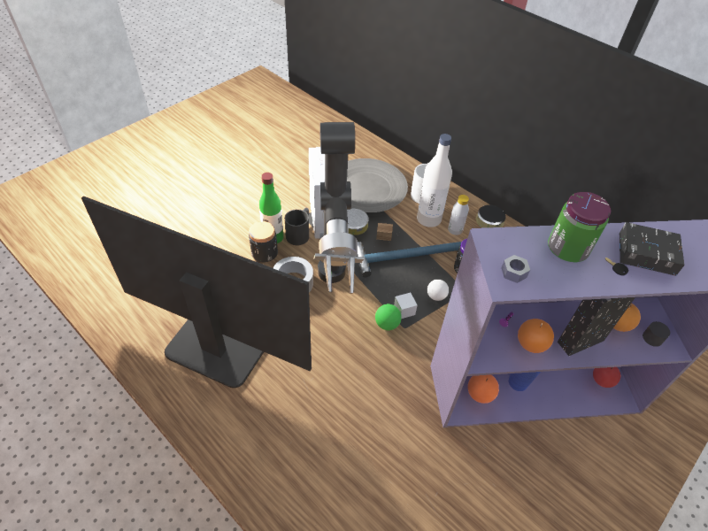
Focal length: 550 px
the ball at (437, 289) camera range: 4.7 feet
distance from camera to the block at (384, 231): 5.2 feet
spatial distance the bottle at (435, 186) to the block at (384, 231): 0.6 feet
the point at (329, 296) z distance from camera: 4.8 feet
